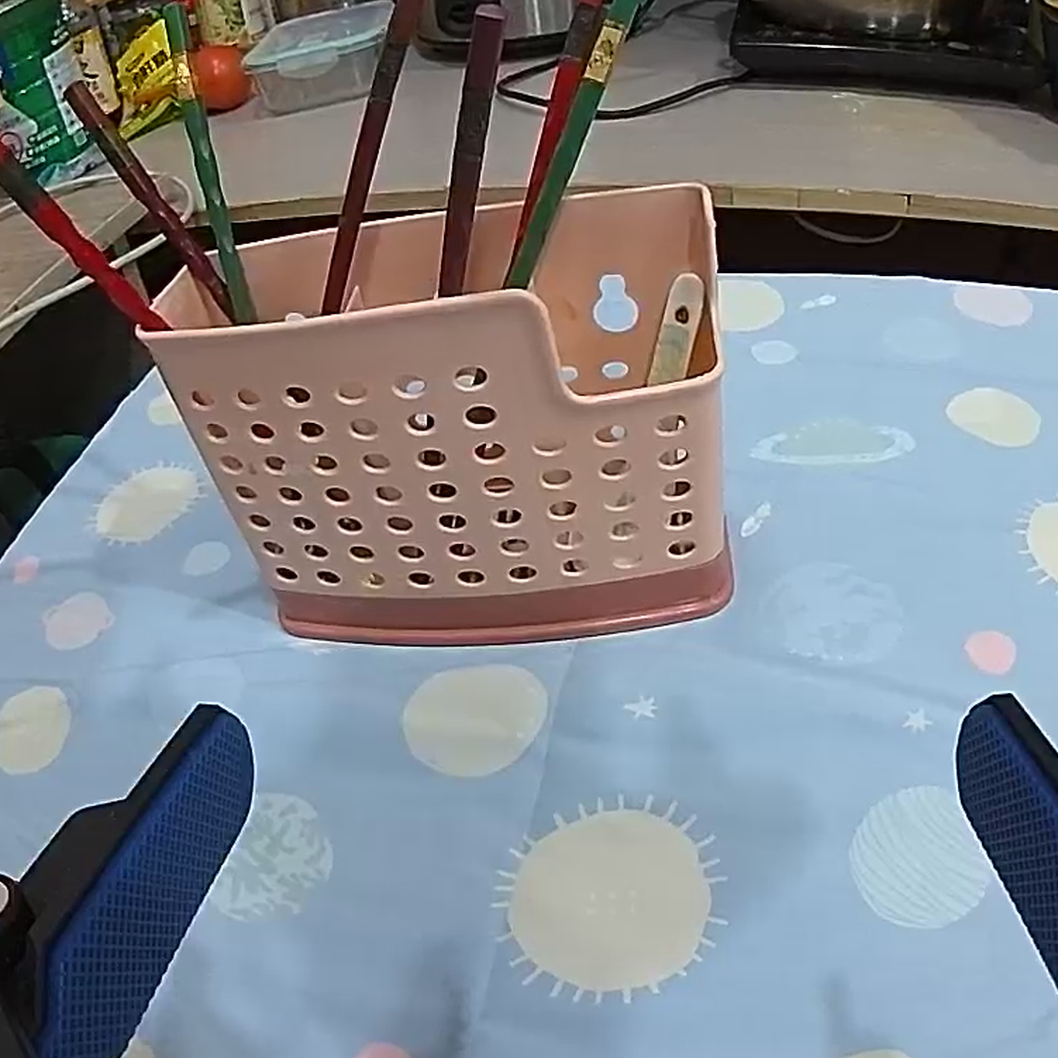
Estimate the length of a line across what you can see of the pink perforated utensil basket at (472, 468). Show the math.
Actual size ≈ 16.0 cm
Edge pixels: (421, 216), (475, 642)
Apparent size = √((475 - 421)² + (642 - 216)²) = 429 px
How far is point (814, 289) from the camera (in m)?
0.50
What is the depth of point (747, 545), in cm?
35.1
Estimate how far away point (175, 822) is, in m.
0.08
